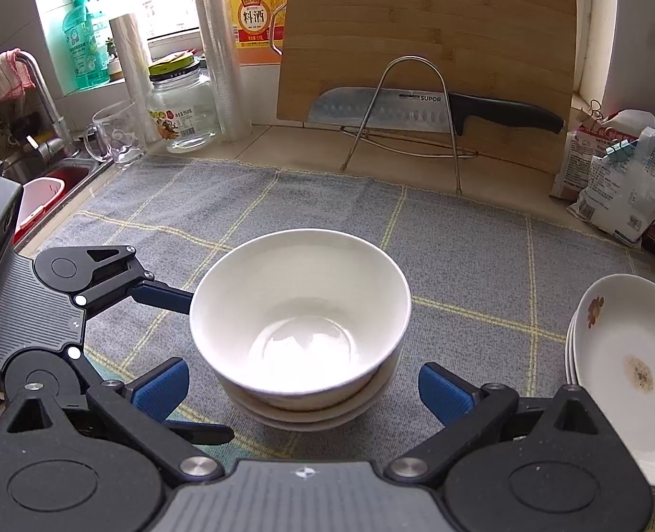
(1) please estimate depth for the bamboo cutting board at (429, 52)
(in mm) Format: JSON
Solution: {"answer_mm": 337}
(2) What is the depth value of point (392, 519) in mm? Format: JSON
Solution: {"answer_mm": 41}
